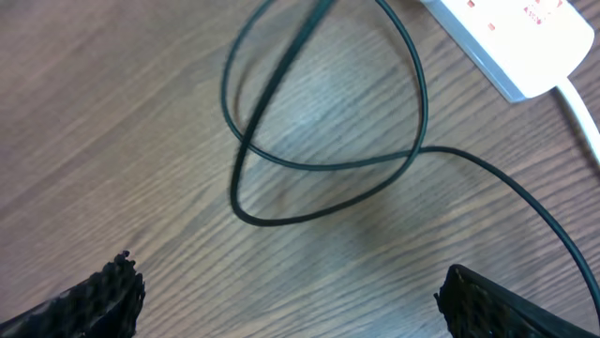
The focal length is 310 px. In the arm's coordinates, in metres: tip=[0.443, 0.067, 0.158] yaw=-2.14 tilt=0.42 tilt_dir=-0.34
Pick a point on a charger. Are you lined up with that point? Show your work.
Charger: pixel (526, 38)
Going straight down, the gripper lands at: (317, 205)
Error right in the picture ≈ 0.149 m
Error up in the picture ≈ 0.126 m
Picture right, in the arm's axes = (cos(yaw), sin(yaw)) = (cos(-2.14), sin(-2.14)) = (-0.539, -0.842)
Picture up, in the arm's axes = (-sin(yaw), cos(yaw)) = (0.842, -0.539)
Move = error right · picture right + error up · picture up = 0.149 · (-0.539, -0.842) + 0.126 · (0.842, -0.539) = (0.026, -0.193) m
Target = tip + move = (0.443, 0.067) + (0.026, -0.193) = (0.469, -0.126) m
Length of the move = √(0.026² + (-0.193)²) = 0.195 m
Lined up (within 0.02 m)? 0.195 ≥ 0.02, so no
